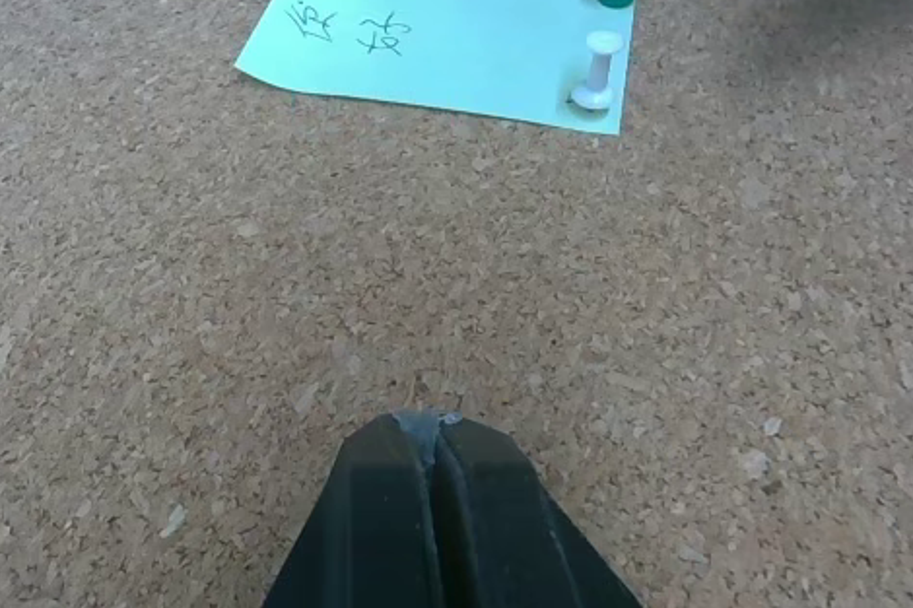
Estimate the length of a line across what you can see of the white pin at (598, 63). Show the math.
True size ~ 1.4 cm
Edge pixels: (589, 110), (605, 32)
Apparent size = sqrt((605 - 589)**2 + (110 - 32)**2) = 80 px
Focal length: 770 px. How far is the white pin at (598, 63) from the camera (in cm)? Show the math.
Distance from the camera = focal length * true size / apparent size = 770 * 1.4 / 80 = 13.5 cm
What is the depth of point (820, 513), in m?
0.098
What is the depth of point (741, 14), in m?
0.160
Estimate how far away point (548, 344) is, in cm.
11.5
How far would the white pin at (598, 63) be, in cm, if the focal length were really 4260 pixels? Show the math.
Distance from the camera = focal length * true size / apparent size = 4260 * 1.4 / 80 = 74.5 cm
